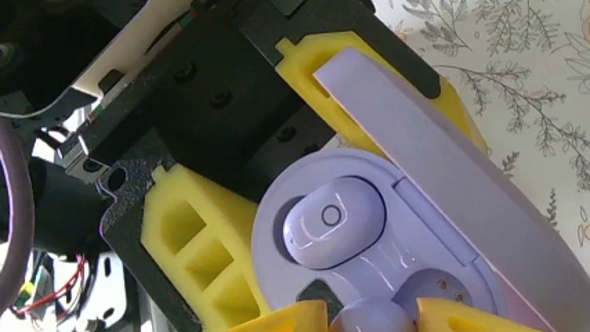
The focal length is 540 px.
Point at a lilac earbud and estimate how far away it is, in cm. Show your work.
Position in the image: (339, 220)
Edge pixels: (289, 253), (377, 194)
Size in pixels = sqrt((377 - 289)**2 + (253 - 194)**2) = 106 px
Actual size ~ 2.1 cm
Distance = focal length * actual size / size in pixels = 540 * 2.1 / 106 = 10.7 cm
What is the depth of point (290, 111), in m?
0.171
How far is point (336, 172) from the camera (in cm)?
11.2
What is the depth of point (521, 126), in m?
0.296
